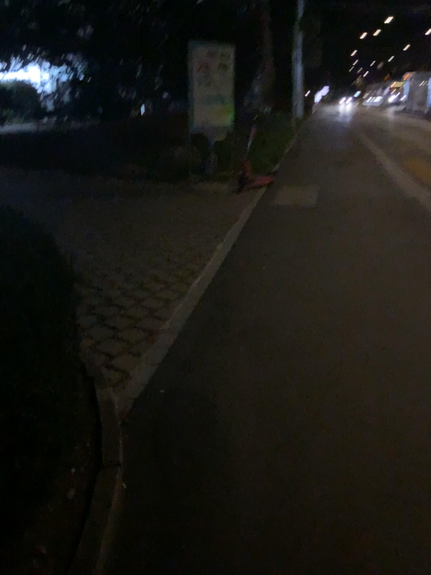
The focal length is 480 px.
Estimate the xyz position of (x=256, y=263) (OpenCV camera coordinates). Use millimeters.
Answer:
(391, -174, 4531)

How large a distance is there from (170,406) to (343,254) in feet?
9.58

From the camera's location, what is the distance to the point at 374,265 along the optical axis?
442 cm

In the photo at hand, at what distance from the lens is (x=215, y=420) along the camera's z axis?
7.49 feet

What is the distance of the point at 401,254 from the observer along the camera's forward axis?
15.4ft

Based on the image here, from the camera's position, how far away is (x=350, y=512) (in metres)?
1.77

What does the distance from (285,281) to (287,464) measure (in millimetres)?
2225

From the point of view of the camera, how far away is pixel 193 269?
4.37 metres

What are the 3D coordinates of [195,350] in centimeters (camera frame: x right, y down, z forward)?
(-12, 43, 295)

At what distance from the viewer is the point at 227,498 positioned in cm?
183

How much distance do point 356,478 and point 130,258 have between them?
319cm

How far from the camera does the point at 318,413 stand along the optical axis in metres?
2.33

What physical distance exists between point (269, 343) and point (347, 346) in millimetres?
485

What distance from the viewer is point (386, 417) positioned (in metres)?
2.30

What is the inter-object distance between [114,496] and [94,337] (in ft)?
4.79

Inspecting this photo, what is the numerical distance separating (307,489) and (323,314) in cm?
170

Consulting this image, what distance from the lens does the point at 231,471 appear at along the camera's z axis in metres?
1.96

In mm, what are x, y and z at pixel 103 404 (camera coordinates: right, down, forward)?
(-532, 589, 2291)
